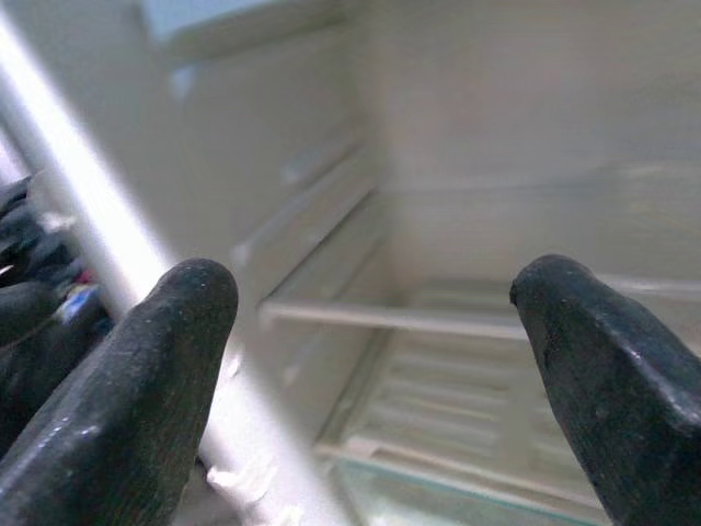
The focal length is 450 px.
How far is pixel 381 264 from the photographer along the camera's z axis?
0.509 m

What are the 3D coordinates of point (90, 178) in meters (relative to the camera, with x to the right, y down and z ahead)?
(-0.145, -0.044, 0.243)

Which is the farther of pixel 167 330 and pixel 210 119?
pixel 210 119

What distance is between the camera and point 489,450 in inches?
13.51

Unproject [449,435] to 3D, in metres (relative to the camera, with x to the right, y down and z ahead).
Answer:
(0.081, 0.146, 0.364)

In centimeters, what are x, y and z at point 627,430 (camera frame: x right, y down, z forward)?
(4.0, 2.5, 6.4)

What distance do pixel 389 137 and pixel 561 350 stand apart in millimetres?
415

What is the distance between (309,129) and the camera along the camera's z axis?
0.395 metres

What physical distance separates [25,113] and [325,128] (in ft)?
0.803

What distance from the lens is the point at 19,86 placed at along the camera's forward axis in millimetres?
213

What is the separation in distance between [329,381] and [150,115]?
0.290m

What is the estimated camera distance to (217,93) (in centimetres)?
30.8

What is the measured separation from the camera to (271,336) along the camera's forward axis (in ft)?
1.217

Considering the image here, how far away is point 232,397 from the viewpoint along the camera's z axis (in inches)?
13.36

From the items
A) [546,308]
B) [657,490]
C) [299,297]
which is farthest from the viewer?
[299,297]

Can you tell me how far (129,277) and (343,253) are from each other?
0.738 ft

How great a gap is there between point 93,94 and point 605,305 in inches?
10.54

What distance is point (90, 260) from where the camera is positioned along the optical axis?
249mm

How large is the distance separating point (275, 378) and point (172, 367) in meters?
0.326

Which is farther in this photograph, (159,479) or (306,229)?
(306,229)

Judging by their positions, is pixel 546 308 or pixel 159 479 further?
pixel 546 308

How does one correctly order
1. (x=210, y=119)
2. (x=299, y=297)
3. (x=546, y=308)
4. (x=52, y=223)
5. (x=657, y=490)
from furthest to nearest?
1. (x=299, y=297)
2. (x=210, y=119)
3. (x=52, y=223)
4. (x=546, y=308)
5. (x=657, y=490)

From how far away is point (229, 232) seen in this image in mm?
326
